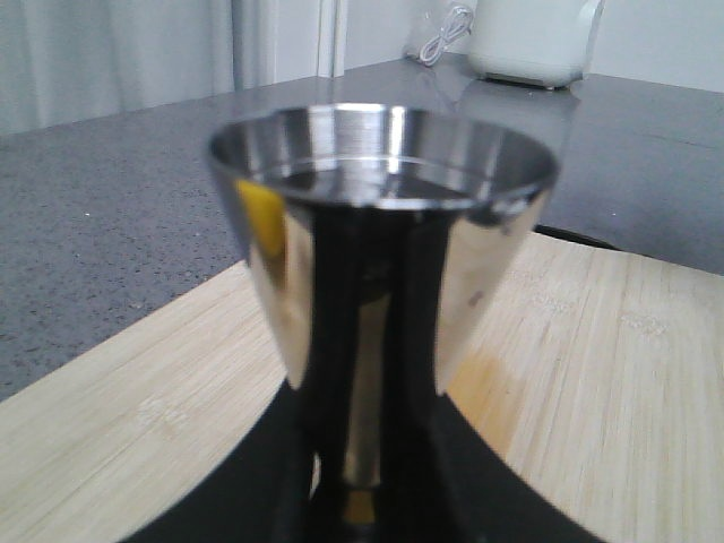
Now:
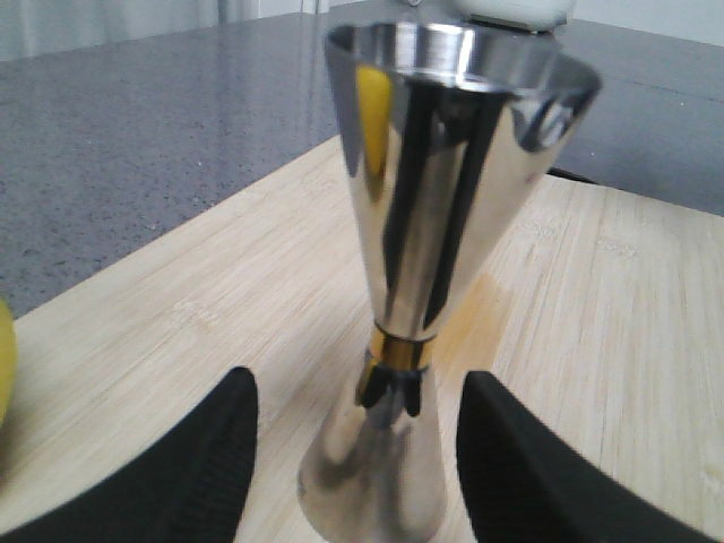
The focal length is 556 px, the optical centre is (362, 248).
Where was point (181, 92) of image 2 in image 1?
[188, 159]
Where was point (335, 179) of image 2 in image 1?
hidden
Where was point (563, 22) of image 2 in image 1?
[579, 77]
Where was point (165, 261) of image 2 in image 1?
[139, 350]
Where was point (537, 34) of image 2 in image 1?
[554, 90]
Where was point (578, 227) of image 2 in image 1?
[599, 301]
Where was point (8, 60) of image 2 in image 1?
[20, 132]
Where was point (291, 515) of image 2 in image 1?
out of view
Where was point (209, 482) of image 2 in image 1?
on the gripper
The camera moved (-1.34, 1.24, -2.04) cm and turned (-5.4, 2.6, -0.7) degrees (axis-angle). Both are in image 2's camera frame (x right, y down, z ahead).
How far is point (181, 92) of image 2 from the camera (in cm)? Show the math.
Match in image 1: (188, 159)
Lens distortion: small
Without the rotation = (188, 159) rotated by (5.4, -2.6, 0.7) degrees = (157, 100)
Parallax in x = 157 - 181 = -24 px
Pixels from centre = 157 - 362 = -205 px
Depth = (focal length * move right - pixels from centre * move ahead) / parallax = (556 * (-1.34) - (-205) * (-2.04)) / (-24) = (-745.04 - 418.2) / (-24) = -1163.24 / (-24) = 48.5 cm
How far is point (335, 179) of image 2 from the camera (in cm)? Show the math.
Match in image 1: hidden, so can't triangulate
Estimated depth ≈ 32.3 cm
